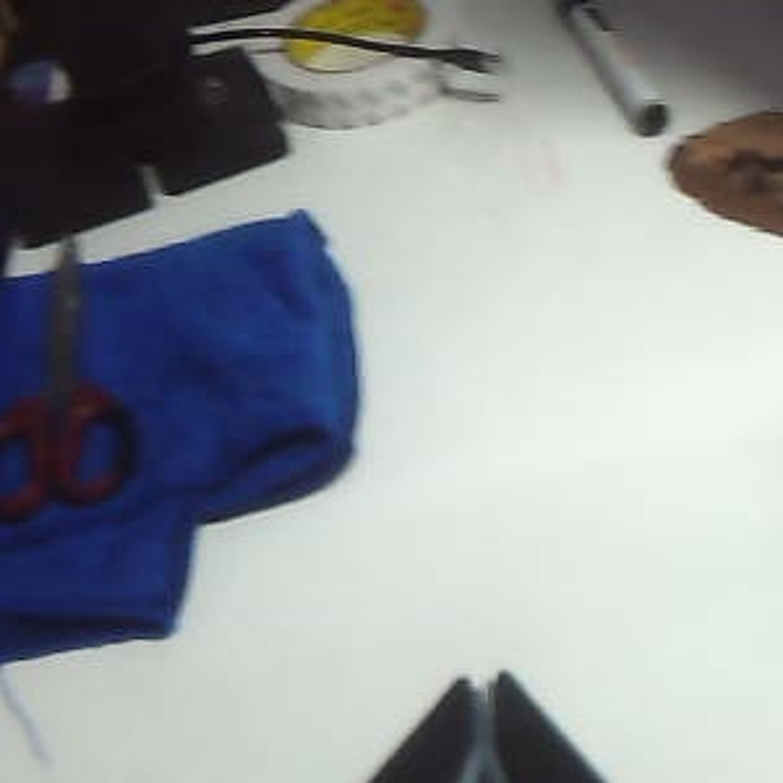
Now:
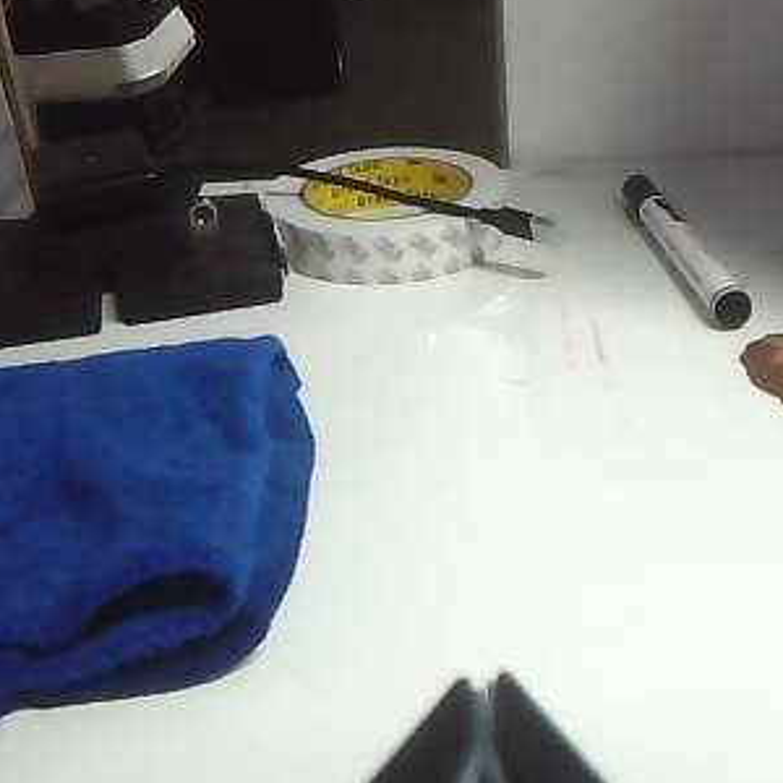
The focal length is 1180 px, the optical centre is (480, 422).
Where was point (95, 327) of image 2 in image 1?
[148, 202]
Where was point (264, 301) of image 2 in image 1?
[276, 157]
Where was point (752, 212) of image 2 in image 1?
[668, 3]
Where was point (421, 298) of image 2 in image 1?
[404, 136]
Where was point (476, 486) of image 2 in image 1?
[477, 310]
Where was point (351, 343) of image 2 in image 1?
[357, 190]
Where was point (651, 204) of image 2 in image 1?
[581, 13]
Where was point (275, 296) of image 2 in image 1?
[283, 151]
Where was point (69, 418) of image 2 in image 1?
[172, 307]
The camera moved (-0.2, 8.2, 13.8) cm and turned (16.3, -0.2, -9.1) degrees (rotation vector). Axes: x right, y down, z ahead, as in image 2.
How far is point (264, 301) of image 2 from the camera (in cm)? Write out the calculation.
Match in image 1: (276, 157)
Lens distortion: small
With the camera's turn undone = (276, 157) rotated by (-16.3, 0.2, 9.1) degrees = (302, 468)
Parallax in y = 468 − 301 = 167 px
Pixels from centre = 468 − 422 = 46 px
Depth = (focal length × move down − pixels from centre × move ahead) ÷ parallax = (1180 × 8.2 − 46 × 13.8) ÷ 167 = (9676 − 634.8) ÷ 167 = 9041.2 ÷ 167 = 54.1 cm
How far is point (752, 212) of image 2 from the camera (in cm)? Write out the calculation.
Match in image 1: (668, 3)
Lens distortion: small
With the camera's turn undone = (668, 3) rotated by (-16.3, 0.2, 9.1) degrees = (697, 386)
Parallax in y = 386 − 212 = 174 px
Pixels from centre = 386 − 422 = -36 px
Depth = (focal length × move down − pixels from centre × move ahead) ÷ parallax = (1180 × 8.2 − (-36) × 13.8) ÷ 174 = (9676 − (-496.8)) ÷ 174 = 10172.8 ÷ 174 = 58.5 cm
